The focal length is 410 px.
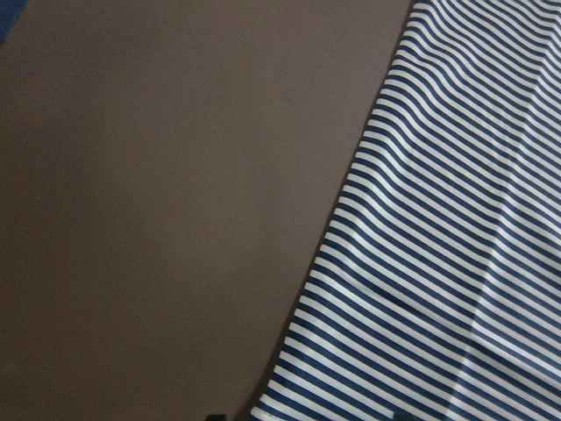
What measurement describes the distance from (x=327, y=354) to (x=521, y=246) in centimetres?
16.2

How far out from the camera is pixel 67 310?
188 millimetres

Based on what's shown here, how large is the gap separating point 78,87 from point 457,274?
0.802 ft

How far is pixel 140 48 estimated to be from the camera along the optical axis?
0.721 feet

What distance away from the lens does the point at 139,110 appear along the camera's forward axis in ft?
0.695

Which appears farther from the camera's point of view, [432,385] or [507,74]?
[507,74]

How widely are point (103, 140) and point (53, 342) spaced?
0.098m

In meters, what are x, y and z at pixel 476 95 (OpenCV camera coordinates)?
(0.147, -0.089, 0.306)

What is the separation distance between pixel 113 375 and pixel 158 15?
19.0 cm

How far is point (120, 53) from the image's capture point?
0.216 meters

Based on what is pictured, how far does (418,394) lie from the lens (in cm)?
22.9

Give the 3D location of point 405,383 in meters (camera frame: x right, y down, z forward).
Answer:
(0.070, 0.096, 0.228)

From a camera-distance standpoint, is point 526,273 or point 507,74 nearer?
point 526,273

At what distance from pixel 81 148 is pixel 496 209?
262 millimetres

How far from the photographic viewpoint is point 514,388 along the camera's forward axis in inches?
9.78

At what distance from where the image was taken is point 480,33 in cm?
32.3

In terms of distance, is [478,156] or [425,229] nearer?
[425,229]

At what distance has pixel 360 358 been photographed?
0.733 ft

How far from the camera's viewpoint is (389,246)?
25.0 cm

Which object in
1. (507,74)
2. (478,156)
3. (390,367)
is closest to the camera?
(390,367)

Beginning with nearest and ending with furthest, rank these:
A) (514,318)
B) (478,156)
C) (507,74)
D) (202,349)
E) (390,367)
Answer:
(202,349) < (390,367) < (514,318) < (478,156) < (507,74)

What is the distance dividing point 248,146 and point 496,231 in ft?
0.589

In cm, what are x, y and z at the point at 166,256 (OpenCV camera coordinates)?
(-5.7, 2.2, 20.2)
